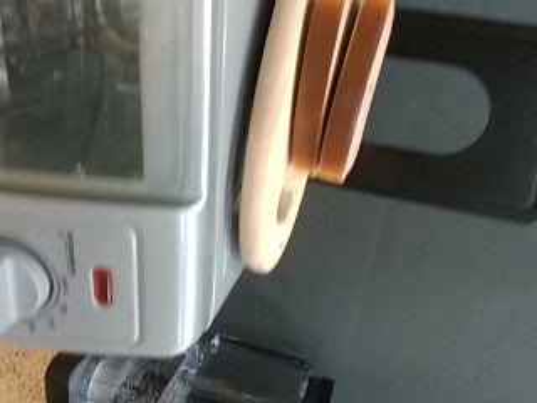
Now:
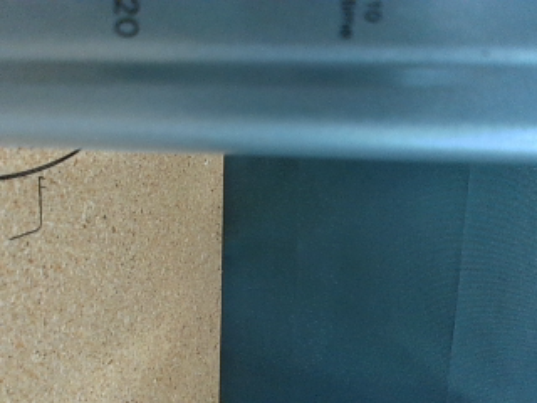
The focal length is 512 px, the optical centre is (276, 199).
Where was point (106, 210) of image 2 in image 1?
out of view
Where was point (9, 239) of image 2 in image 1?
out of view
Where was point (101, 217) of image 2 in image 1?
out of view
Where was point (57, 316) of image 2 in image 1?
out of view
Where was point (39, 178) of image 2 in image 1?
out of view
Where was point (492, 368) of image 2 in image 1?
[283, 285]
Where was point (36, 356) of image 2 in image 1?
out of view
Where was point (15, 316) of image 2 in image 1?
out of view
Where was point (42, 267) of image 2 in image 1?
out of view
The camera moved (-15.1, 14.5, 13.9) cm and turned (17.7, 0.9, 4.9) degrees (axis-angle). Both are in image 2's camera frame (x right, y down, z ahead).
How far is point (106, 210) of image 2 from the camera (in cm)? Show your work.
Match in image 1: out of view, so can't triangulate
Depth by eye ~ 26.4 cm
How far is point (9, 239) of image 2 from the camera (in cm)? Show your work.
Match in image 1: out of view, so can't triangulate
Depth by eye ~ 20.0 cm
